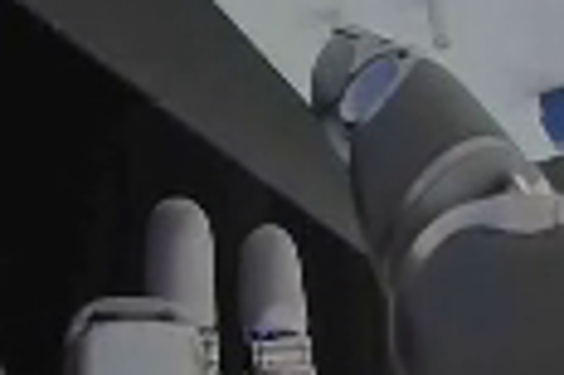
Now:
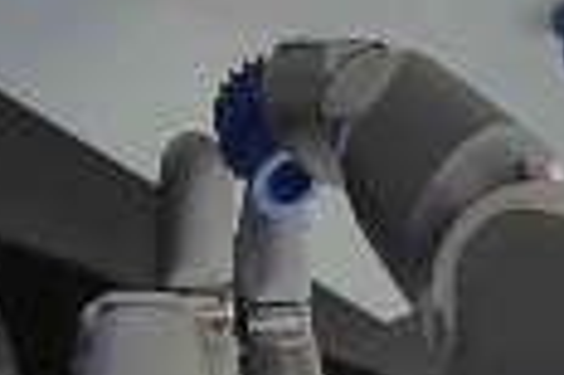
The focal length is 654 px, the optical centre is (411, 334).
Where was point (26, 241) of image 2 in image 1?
[102, 54]
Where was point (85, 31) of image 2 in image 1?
out of view
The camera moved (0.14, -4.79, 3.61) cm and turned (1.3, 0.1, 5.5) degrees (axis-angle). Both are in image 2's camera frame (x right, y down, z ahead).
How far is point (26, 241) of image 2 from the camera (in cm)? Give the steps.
Match in image 1: (102, 54)
Lens distortion: too large to triangulate
Depth by eye ≈ 21.1 cm
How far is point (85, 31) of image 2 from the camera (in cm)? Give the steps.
Match in image 1: out of view, so can't triangulate
Depth by eye ≈ 13.9 cm
